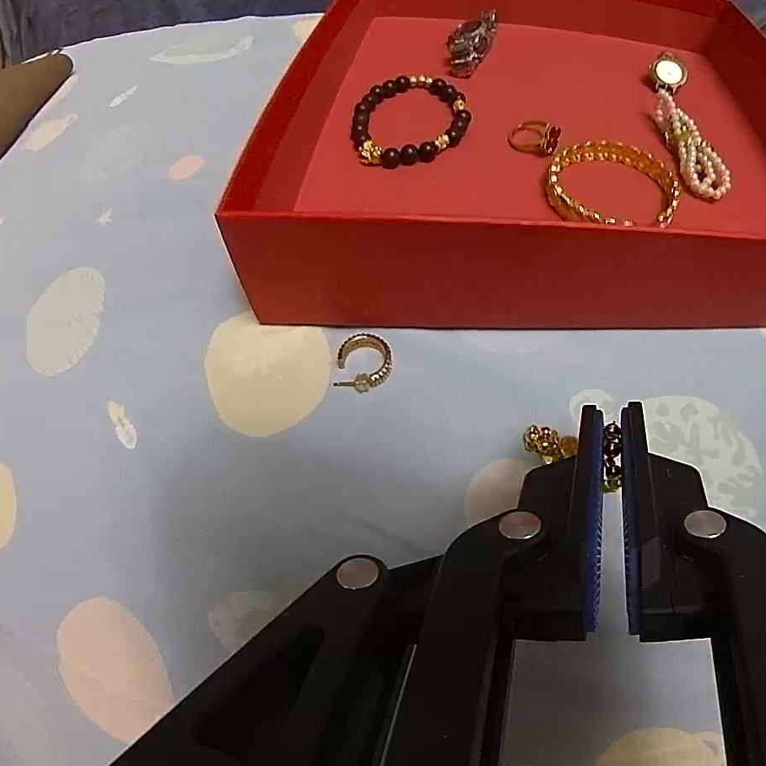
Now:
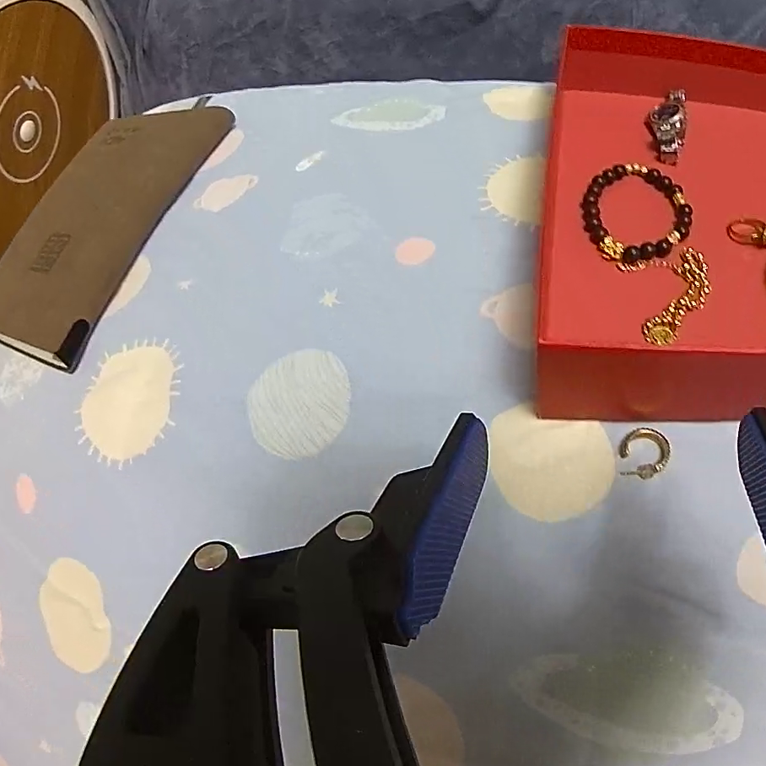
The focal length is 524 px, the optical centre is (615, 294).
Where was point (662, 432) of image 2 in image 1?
[385, 338]
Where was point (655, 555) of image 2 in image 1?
[364, 482]
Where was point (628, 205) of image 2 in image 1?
[403, 114]
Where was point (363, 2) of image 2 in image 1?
out of view
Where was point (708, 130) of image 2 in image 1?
[516, 49]
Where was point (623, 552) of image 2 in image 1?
[327, 476]
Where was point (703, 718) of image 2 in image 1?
hidden
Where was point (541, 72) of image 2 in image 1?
hidden
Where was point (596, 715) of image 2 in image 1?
hidden
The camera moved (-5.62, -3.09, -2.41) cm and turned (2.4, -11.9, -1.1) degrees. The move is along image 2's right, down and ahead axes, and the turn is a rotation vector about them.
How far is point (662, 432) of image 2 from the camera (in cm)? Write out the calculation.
In image 1: (385, 338)
Lens distortion: too large to triangulate
Depth ≈ 18.9 cm
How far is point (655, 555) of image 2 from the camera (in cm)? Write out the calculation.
In image 1: (364, 482)
Lens distortion: too large to triangulate
Depth ≈ 15.9 cm
